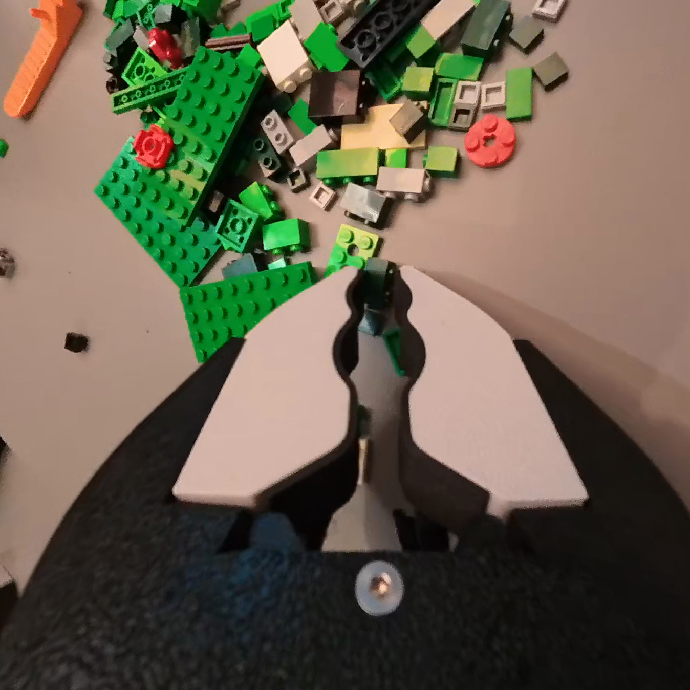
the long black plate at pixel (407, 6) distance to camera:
125 millimetres
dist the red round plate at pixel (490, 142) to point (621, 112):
39 millimetres
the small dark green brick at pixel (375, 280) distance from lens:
139 millimetres
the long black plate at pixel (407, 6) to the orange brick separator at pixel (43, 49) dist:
195 millimetres
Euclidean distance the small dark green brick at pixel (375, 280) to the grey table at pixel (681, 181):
95 millimetres
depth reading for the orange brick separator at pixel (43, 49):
207 millimetres
